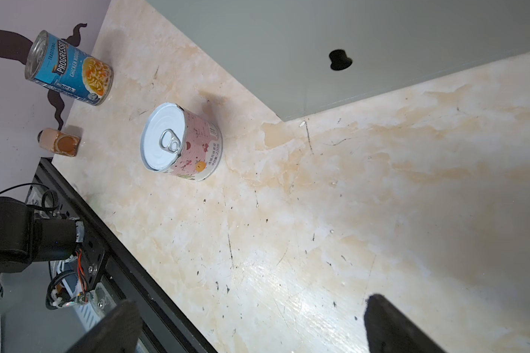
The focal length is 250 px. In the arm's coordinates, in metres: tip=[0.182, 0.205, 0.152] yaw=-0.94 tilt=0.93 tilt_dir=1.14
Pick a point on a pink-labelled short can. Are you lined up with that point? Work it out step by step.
Pink-labelled short can: pixel (180, 147)
Spot straight below the gripper: (342, 276)
Error right in the picture ≈ -0.132 m
Error up in the picture ≈ 0.115 m
Picture right, in the arm's axes = (cos(yaw), sin(yaw)) = (cos(-0.94), sin(-0.94)) = (0.590, -0.808)
Picture up, in the arm's axes = (-sin(yaw), cos(yaw)) = (0.808, 0.590)
Move = error right × picture right + error up × picture up = -0.132 × (0.590, -0.808) + 0.115 × (0.808, 0.590) = (0.015, 0.175) m
New position = tip + move = (0.182, 0.205) + (0.015, 0.175) = (0.197, 0.380) m
Distance to move = √(0.015² + 0.175²) = 0.176 m
Lined up (within 0.02 m)? 0.176 ≥ 0.02, so no
